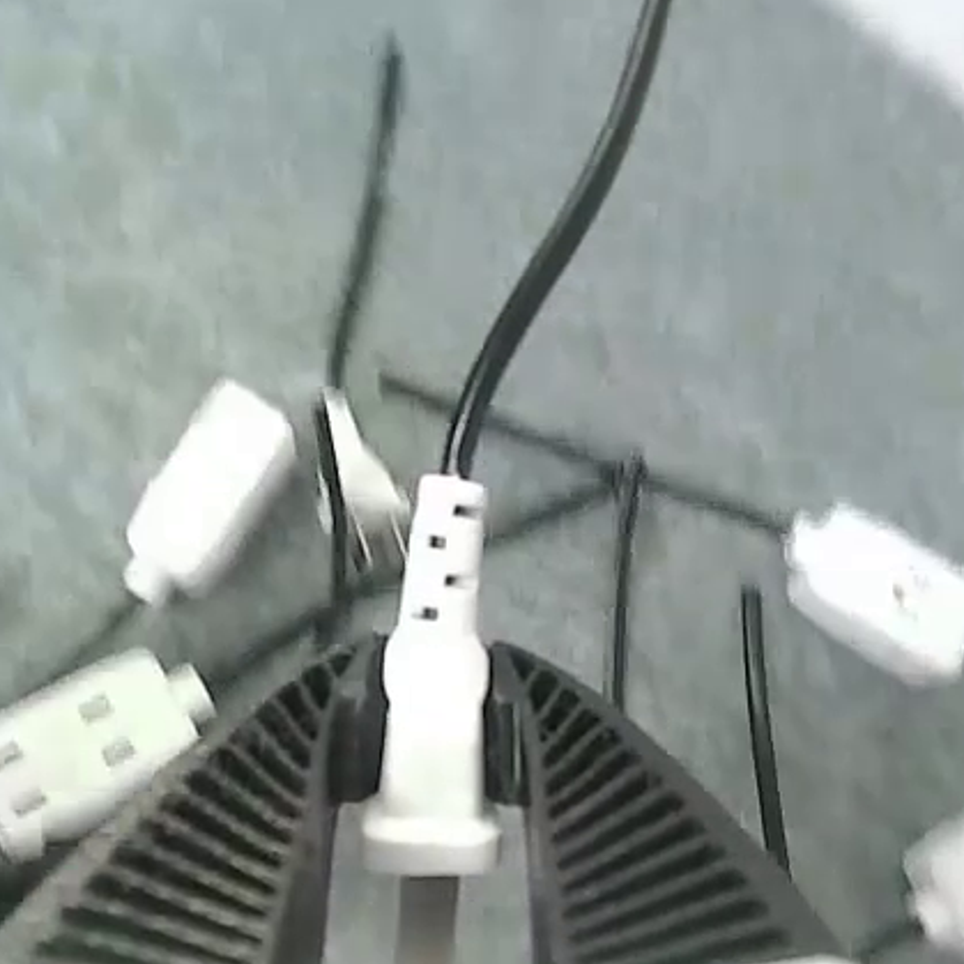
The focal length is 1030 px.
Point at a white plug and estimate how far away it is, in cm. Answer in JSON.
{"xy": [868, 587], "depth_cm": 30.2}
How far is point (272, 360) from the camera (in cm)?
31.3
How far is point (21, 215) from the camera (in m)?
0.314
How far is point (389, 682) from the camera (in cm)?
11.8
